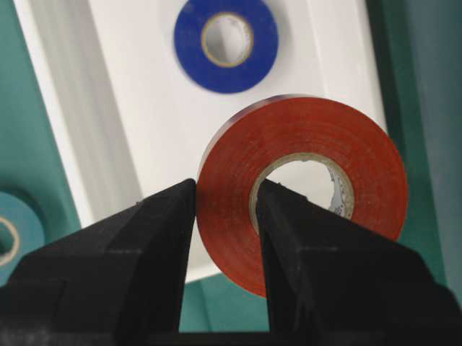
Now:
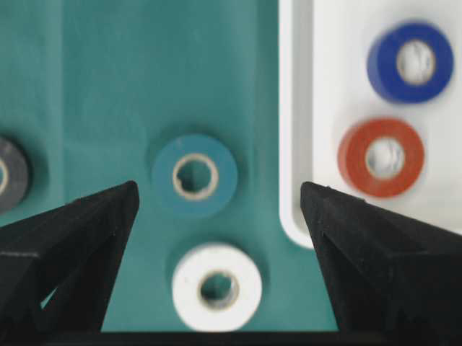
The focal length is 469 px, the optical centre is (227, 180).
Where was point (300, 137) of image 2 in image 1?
[115, 163]
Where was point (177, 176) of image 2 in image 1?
out of view
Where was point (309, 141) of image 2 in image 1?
[127, 166]
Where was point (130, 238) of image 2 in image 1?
out of view
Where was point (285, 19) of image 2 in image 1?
[31, 38]
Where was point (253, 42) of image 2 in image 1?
[22, 66]
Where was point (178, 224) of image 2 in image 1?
out of view
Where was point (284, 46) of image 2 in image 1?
[40, 72]
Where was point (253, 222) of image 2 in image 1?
hidden
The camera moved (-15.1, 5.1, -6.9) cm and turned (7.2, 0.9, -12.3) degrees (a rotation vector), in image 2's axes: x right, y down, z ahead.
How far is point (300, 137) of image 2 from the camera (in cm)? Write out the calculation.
In image 1: (115, 163)
Lens distortion: small
Without the rotation = (115, 163) rotated by (-7.2, -0.9, 12.3) degrees = (107, 197)
Parallax in x = 107 - 300 = -193 px
Pixels from centre = 107 - 227 = -120 px
Depth = (focal length * move right - pixels from centre * move ahead) / parallax = (469 * (-15.1) - (-120) * (-6.9)) / (-193) = (-7081.9 - 828) / (-193) = -7909.9 / (-193) = 41.0 cm
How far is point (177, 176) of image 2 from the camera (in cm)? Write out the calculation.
In image 1: out of view, so can't triangulate
Estimated depth ~ 38.8 cm
